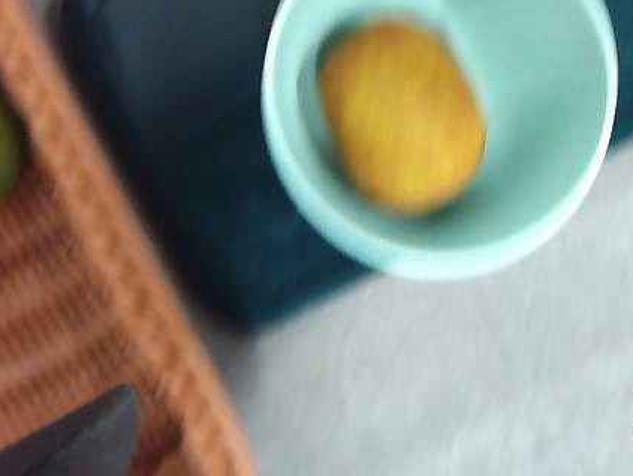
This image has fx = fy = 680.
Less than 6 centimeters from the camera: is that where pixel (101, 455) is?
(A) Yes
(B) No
(B) No
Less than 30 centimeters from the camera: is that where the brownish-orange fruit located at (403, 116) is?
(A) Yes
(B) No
(A) Yes
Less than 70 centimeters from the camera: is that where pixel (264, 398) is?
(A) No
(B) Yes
(B) Yes
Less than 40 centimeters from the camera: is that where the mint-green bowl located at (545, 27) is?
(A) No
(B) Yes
(B) Yes
